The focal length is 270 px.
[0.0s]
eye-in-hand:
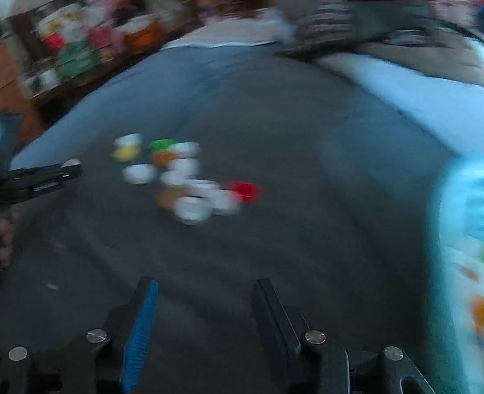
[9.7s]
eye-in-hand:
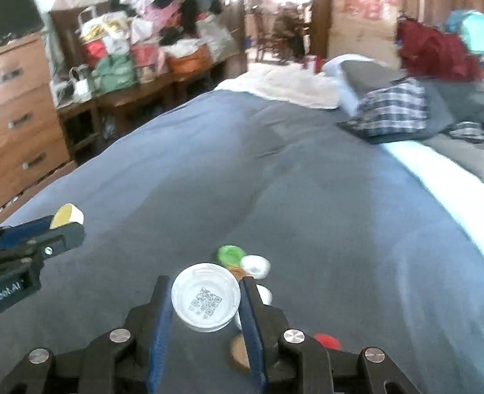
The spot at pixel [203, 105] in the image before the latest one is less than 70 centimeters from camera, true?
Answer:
Yes
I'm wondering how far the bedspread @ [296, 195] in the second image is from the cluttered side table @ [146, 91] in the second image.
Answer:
114.6 centimeters
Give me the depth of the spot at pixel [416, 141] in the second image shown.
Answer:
61.2 centimeters
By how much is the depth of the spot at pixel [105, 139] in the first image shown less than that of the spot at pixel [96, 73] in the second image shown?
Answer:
70.2 centimeters
